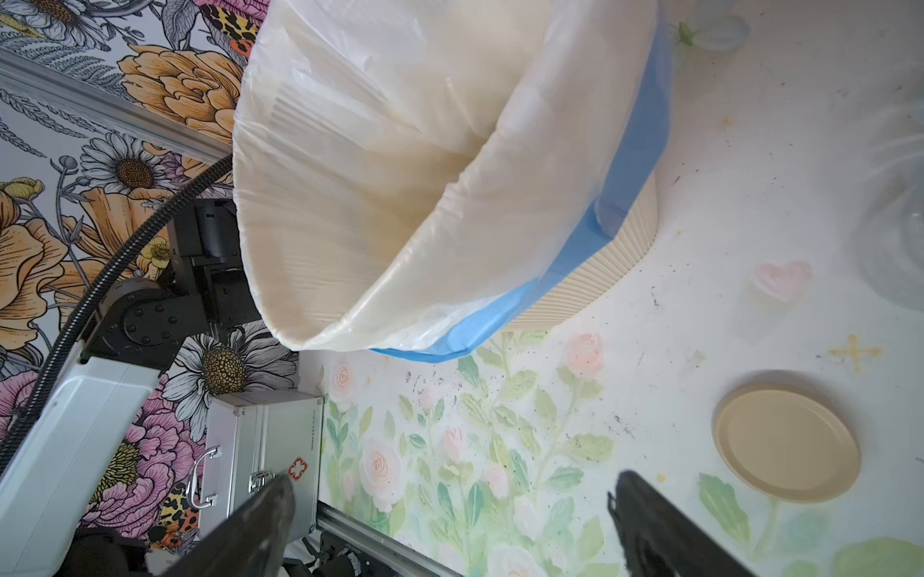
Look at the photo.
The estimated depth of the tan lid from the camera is 10.1 inches.
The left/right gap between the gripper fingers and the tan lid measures 10.4 inches right.
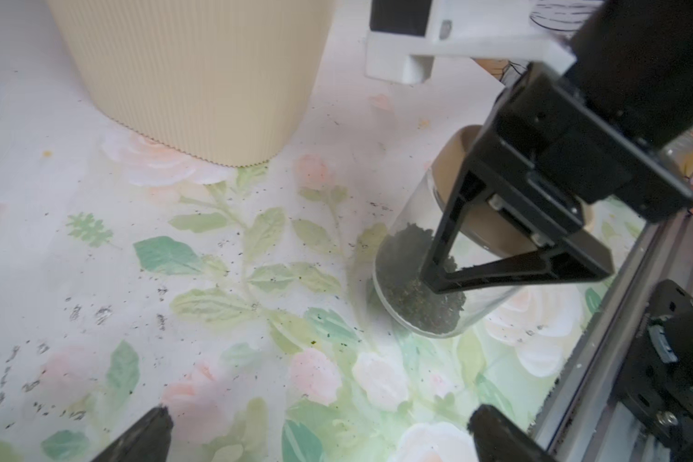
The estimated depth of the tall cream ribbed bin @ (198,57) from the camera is 8.2 inches.
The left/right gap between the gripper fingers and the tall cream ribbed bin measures 3.4 inches left.
